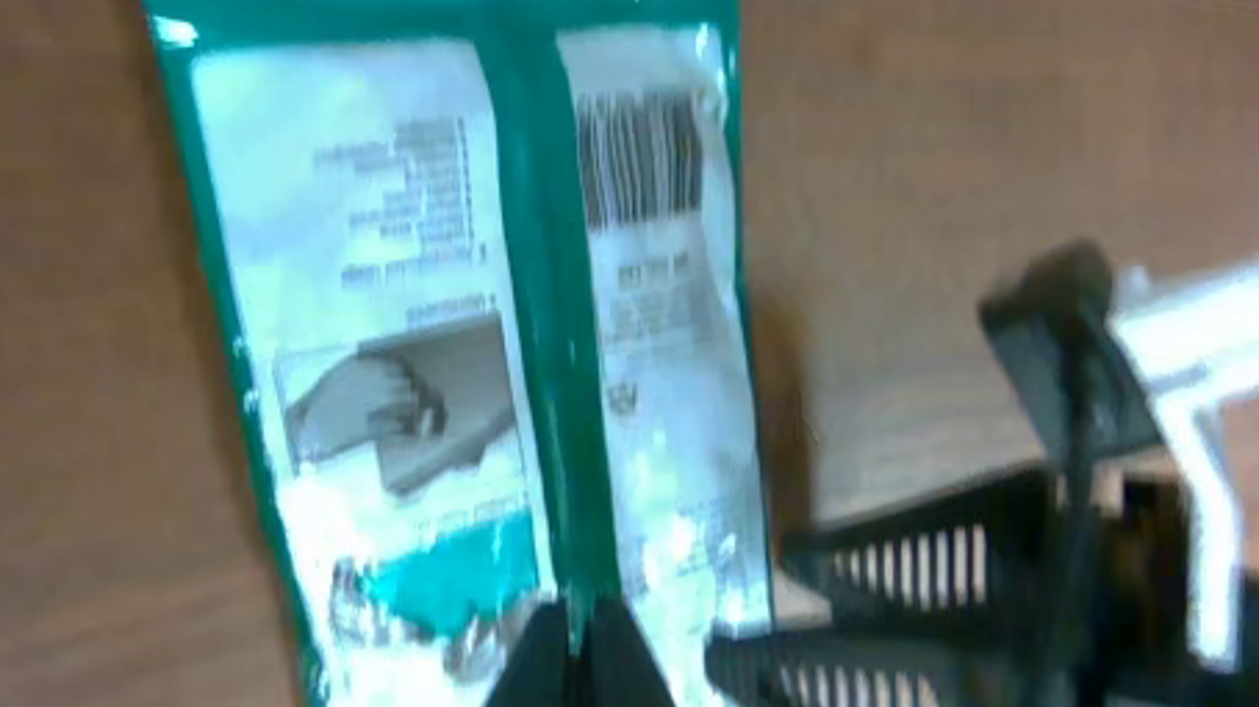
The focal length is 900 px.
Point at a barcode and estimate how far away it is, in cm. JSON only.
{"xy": [636, 126], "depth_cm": 22.2}
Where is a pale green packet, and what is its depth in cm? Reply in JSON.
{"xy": [458, 112], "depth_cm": 20.1}
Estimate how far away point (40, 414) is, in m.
0.18
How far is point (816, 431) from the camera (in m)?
0.28
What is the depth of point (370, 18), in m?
0.19
